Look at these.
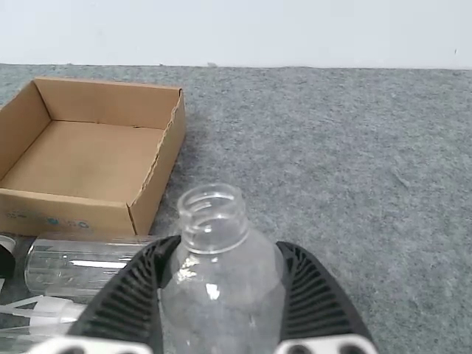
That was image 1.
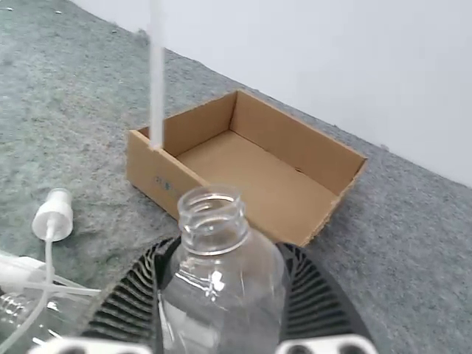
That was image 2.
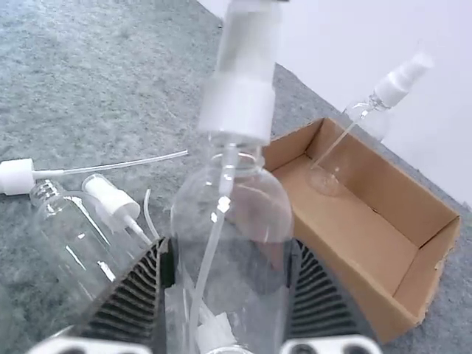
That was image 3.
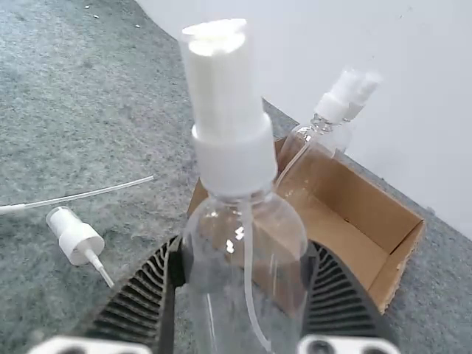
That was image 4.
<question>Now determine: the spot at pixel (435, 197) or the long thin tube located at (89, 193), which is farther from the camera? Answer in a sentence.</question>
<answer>Of the two, the spot at pixel (435, 197) and the long thin tube located at (89, 193), the farther is the spot at pixel (435, 197).</answer>
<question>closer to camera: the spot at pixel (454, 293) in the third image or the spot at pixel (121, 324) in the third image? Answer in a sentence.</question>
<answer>Out of the spot at pixel (454, 293) in the third image and the spot at pixel (121, 324) in the third image, closest to the camera is the spot at pixel (121, 324) in the third image.</answer>
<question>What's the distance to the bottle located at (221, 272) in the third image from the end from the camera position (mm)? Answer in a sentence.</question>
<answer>From the lens, the bottle located at (221, 272) in the third image from the end is about 104 mm away.</answer>
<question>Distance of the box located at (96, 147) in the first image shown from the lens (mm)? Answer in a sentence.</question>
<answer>Along the camera's viewing axis, the box located at (96, 147) in the first image shown is 348 mm out.</answer>
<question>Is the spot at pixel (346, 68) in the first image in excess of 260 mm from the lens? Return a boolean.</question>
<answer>True</answer>
